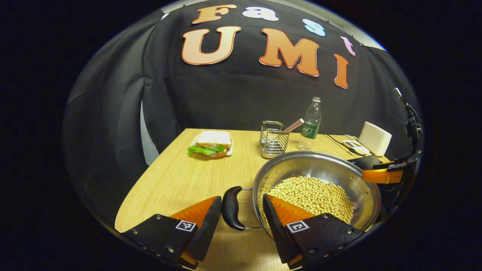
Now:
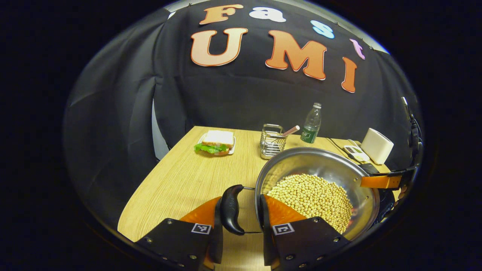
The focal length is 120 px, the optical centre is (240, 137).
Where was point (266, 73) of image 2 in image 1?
[260, 70]
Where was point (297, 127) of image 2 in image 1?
[301, 120]
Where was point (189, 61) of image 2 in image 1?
[180, 61]
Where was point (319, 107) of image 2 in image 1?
[318, 100]
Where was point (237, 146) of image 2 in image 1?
[235, 147]
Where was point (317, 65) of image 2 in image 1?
[310, 62]
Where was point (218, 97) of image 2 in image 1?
[210, 97]
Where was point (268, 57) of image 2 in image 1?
[261, 54]
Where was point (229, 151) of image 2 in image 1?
[227, 152]
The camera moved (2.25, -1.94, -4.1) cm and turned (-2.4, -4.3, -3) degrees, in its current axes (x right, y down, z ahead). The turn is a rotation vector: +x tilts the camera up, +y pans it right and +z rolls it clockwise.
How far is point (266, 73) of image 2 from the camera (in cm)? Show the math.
Match in image 1: (260, 70)
Lens distortion: too large to triangulate
Depth ≈ 52.6 cm
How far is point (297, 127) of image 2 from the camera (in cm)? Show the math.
Match in image 1: (301, 120)
Lens distortion: too large to triangulate
Depth ≈ 31.6 cm
